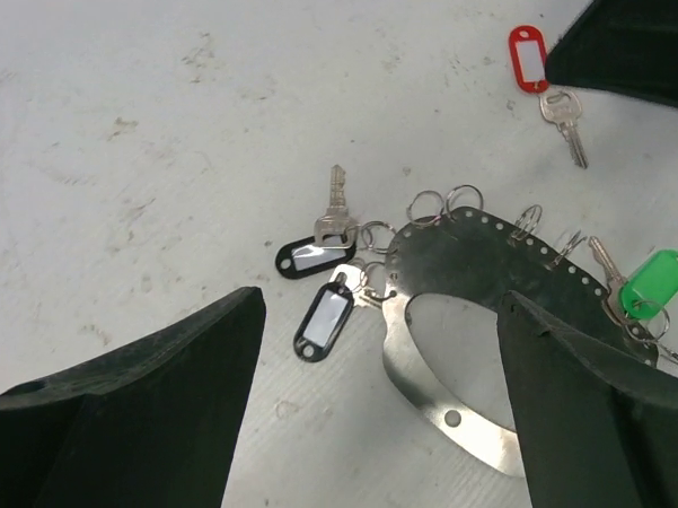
(1) Going by the photo, to move the green-tagged key to where the red tag is, would you go right or left?
Solution: Left.
(2) Relative to the photo, should the green-tagged key be pushed down or up so it arrives at the red tag?
Solution: Up.
